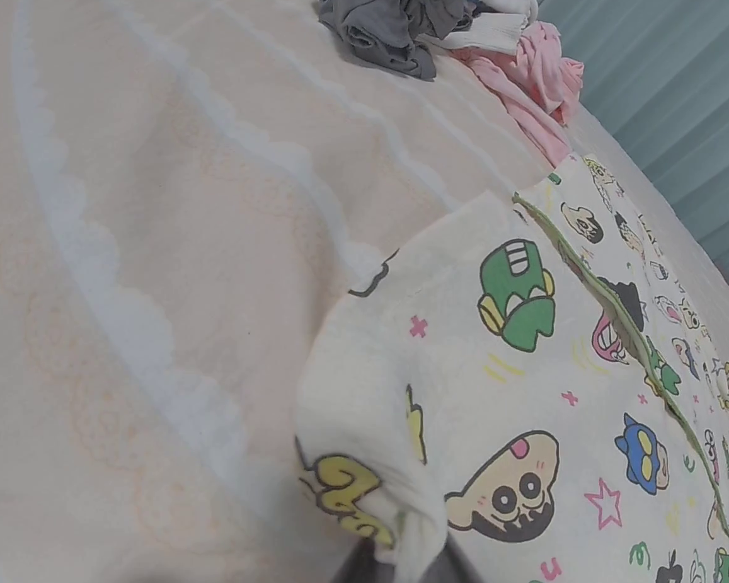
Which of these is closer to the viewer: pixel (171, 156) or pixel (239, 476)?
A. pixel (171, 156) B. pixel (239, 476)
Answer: B
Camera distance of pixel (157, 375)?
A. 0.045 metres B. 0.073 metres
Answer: B
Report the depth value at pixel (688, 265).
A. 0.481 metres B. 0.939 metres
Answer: A
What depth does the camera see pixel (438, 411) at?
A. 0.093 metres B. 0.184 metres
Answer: A
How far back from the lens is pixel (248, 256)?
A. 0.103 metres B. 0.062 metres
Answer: A
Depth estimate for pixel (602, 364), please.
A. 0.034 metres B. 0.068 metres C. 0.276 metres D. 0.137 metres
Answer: D
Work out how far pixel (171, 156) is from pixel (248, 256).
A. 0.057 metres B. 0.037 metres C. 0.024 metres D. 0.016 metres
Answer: A
